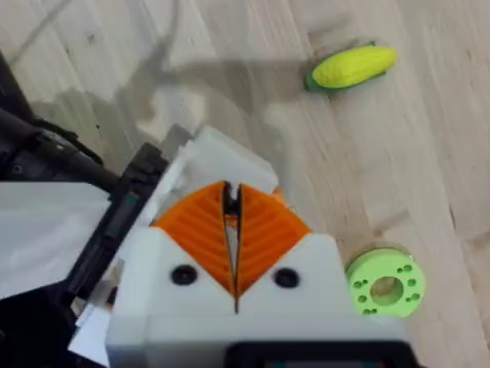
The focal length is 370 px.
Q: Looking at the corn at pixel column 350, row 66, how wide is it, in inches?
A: 1.4 in
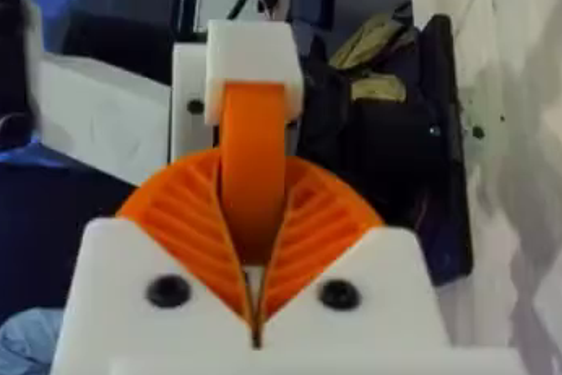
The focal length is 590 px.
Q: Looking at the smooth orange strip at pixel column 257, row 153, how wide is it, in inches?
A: 0.8 in
